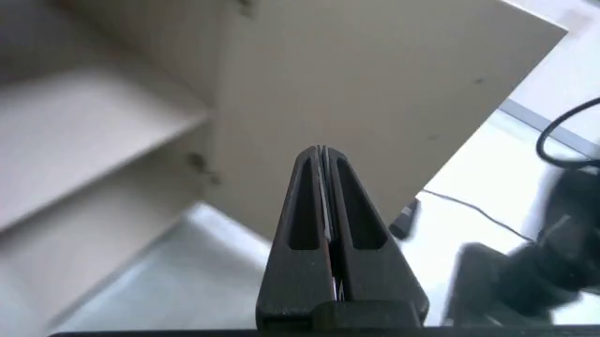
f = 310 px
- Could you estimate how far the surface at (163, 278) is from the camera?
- Approximately 73.7 centimetres.
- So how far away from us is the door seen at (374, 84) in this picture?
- Approximately 42.8 centimetres.
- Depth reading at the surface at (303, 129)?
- Approximately 52.1 centimetres.
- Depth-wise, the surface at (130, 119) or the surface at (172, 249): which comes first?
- The surface at (130, 119).
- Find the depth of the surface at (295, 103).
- Approximately 49.7 centimetres.
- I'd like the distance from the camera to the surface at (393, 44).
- Approximately 38.7 centimetres.
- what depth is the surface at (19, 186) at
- Approximately 37.6 centimetres.
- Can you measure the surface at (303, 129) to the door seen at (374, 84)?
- Approximately 14.5 centimetres.
